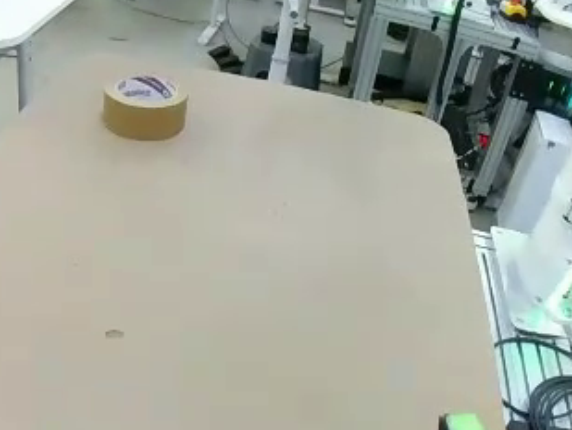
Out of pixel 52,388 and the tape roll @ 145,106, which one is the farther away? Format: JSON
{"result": "tape roll @ 145,106"}
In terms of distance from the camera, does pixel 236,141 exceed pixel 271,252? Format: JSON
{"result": true}
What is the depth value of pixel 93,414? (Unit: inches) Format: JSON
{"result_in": 19.2}
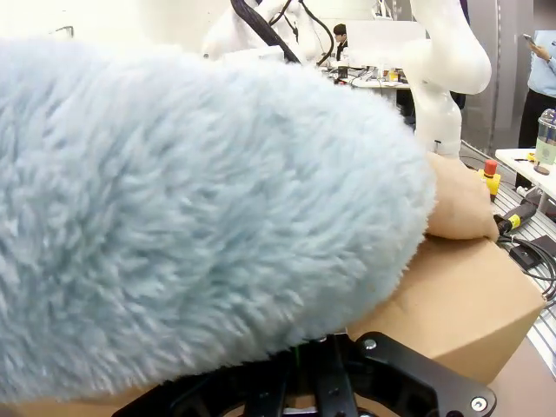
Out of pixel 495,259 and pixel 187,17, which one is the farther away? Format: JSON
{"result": "pixel 187,17"}
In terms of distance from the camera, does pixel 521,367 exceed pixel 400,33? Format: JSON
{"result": false}
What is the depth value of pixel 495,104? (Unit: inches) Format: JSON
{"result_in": 105.5}
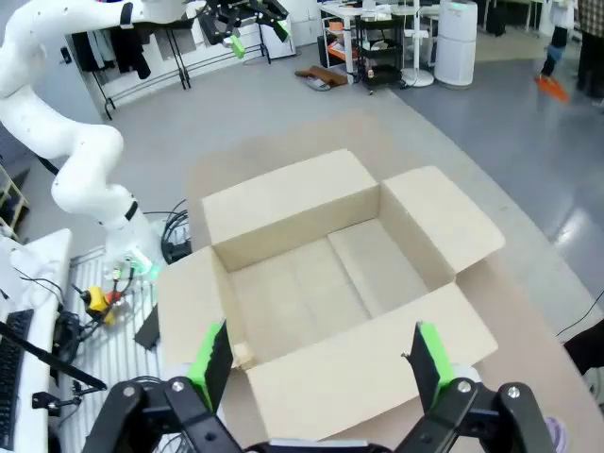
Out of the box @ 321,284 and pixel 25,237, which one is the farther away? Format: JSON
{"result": "pixel 25,237"}
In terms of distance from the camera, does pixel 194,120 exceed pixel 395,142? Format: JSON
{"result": true}
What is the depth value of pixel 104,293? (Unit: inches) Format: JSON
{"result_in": 33.8}
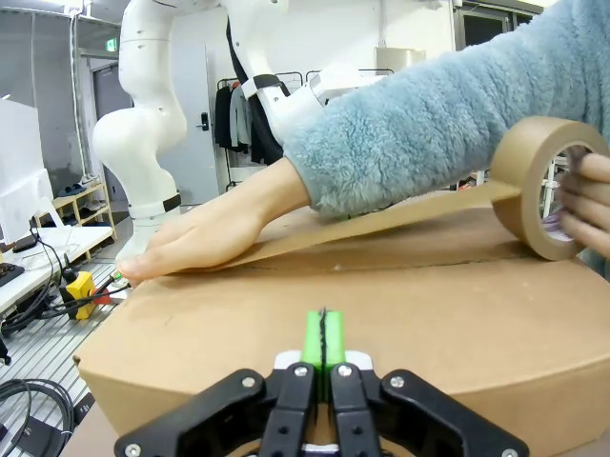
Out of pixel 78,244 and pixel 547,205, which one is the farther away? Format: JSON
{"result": "pixel 547,205"}
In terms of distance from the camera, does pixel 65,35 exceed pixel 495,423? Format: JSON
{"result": true}
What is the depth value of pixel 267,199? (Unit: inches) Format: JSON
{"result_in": 9.5}
